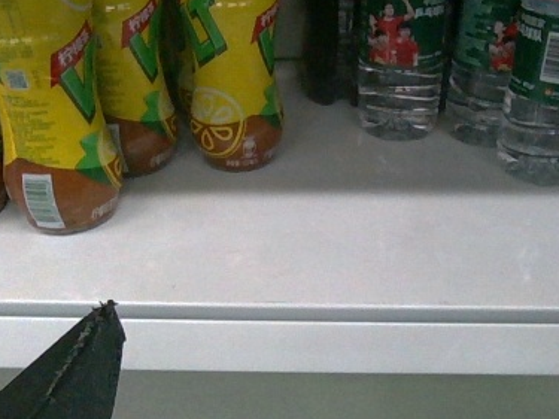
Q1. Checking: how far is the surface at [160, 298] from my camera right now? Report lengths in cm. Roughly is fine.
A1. About 32 cm from the camera.

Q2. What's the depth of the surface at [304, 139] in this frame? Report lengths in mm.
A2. About 479 mm from the camera.

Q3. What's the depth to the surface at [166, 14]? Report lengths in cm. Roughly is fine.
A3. The depth is 41 cm.

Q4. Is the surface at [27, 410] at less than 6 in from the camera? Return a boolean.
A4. true

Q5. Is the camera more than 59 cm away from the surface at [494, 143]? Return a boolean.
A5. false

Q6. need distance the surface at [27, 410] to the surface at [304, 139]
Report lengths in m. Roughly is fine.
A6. About 0.41 m, straight-line.

